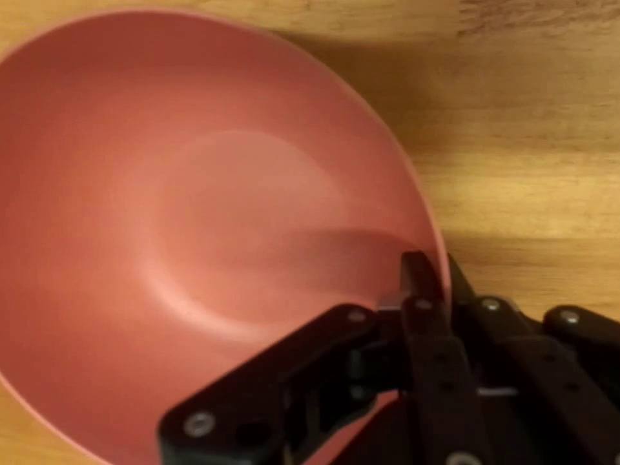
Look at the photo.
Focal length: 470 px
the surface at 51,75 to the surface at 253,106 dist	67 millimeters.
the surface at 124,74 to the surface at 48,307 dist	113 millimeters.
the surface at 335,214 to the surface at 416,97 dist	57 millimeters.
depth gap the surface at 48,307 vs the surface at 124,74	49 millimeters.
nearest pick (the surface at 51,75, the surface at 335,214)	The surface at 51,75.
the surface at 416,97 distance from viewpoint	181 millimeters.
the surface at 253,106 distance from lens	182 millimeters.
depth of the surface at 538,286	204 millimeters.
